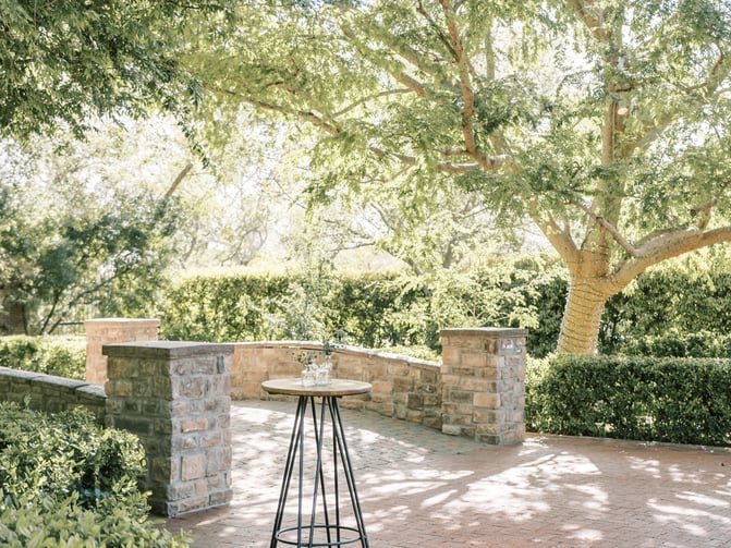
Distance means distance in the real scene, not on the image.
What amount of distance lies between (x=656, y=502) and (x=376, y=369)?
4672 mm

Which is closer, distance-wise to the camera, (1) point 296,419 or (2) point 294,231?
(1) point 296,419

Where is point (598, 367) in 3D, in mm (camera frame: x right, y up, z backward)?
(2686, -1079, -9814)

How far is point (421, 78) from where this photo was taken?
1154 centimetres

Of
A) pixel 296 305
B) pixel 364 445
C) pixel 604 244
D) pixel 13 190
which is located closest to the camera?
pixel 364 445

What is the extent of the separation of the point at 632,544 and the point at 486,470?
250 cm

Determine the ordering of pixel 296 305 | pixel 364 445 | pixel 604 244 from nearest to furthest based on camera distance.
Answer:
pixel 364 445 → pixel 604 244 → pixel 296 305

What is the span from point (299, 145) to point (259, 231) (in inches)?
674

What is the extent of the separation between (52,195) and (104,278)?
2.51 metres

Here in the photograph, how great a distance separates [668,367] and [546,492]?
3165 millimetres

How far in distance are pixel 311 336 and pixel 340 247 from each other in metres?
4.31

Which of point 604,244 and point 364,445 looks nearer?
point 364,445

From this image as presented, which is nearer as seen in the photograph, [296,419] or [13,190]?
[296,419]

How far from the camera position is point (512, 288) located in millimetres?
14121

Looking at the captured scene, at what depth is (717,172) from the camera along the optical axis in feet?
28.9

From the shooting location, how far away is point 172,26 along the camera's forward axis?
7630 millimetres

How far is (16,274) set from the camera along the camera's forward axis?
1722cm

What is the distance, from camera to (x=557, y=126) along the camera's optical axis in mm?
9453

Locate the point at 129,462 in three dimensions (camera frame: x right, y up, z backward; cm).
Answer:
(-145, -116, -526)

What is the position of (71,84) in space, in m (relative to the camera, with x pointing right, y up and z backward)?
(-2.61, 1.69, -7.63)

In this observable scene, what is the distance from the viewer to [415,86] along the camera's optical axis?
36.5 ft

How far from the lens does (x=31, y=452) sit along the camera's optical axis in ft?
15.6

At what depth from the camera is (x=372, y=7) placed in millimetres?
10133
